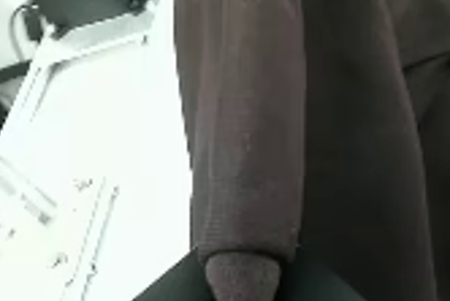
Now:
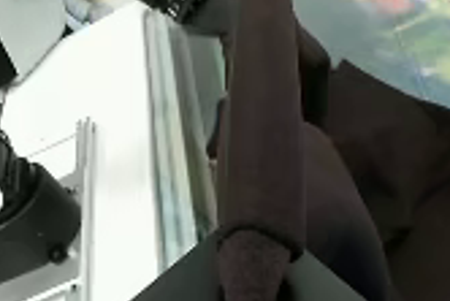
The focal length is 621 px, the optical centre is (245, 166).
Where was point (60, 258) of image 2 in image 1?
[138, 8]
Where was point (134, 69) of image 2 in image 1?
out of view
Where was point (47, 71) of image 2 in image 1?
out of view
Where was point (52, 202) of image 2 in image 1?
out of view
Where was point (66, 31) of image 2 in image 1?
out of view
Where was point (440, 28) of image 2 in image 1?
out of view
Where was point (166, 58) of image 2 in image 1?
out of view
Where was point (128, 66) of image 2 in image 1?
out of view
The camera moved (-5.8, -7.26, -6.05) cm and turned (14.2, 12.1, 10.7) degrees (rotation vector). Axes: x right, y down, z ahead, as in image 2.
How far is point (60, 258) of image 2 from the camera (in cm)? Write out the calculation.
Same point in image 1: (138, 8)
Lens distortion: small
Without the rotation = (138, 8) rotated by (-14.2, -12.1, -10.7) degrees = (-14, 196)
Disparity in x = -14 - 60 = -74 px
Pixels from centre = -14 - 245 = -259 px
Depth = (focal length * move right - pixels from centre * move ahead) / disparity = (621 * (-5.8) - (-259) * (-6.05)) / (-74) = (-3601.8 - 1566.95) / (-74) = -5168.75 / (-74) = 69.8 cm
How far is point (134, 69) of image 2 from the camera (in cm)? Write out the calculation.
Same point in image 1: out of view, so can't triangulate
Estimated depth ~ 99.0 cm
